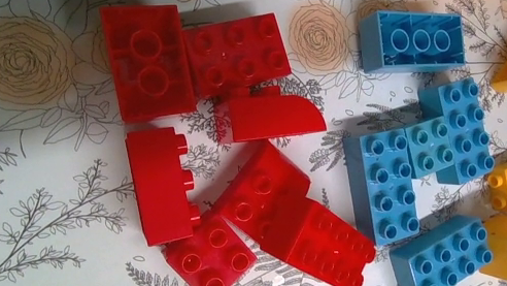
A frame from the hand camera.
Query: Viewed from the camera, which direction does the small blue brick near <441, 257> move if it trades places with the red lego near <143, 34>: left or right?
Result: Left
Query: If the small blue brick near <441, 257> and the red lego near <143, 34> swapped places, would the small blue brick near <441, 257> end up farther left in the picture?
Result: Yes
